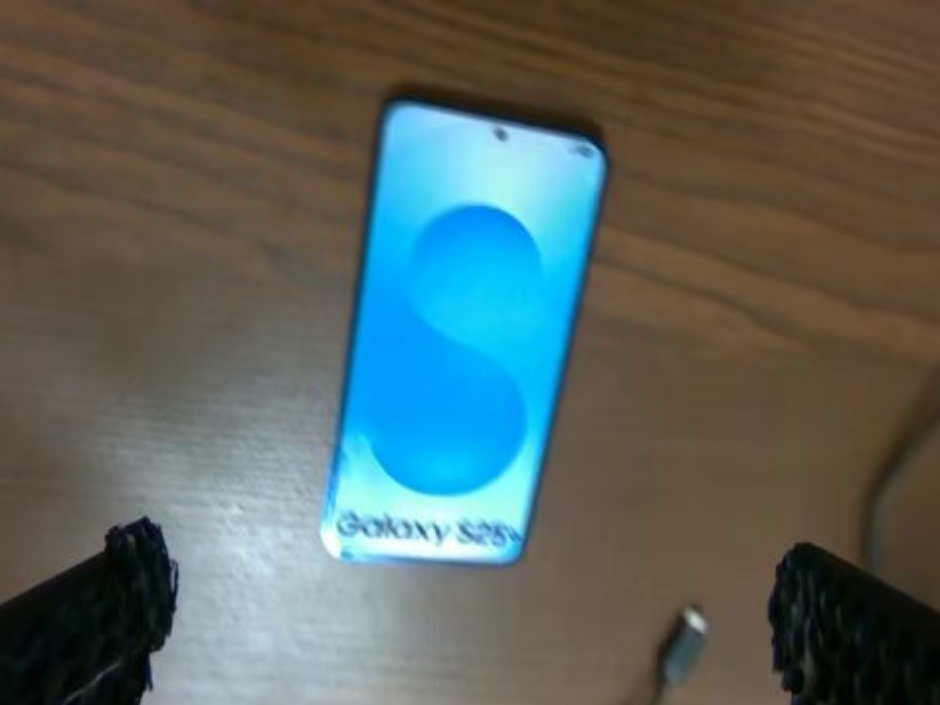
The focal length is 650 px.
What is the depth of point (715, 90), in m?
0.22
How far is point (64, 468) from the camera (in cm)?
21.1
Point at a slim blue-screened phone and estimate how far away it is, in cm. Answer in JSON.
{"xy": [487, 185], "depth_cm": 20.4}
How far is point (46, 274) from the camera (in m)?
0.19
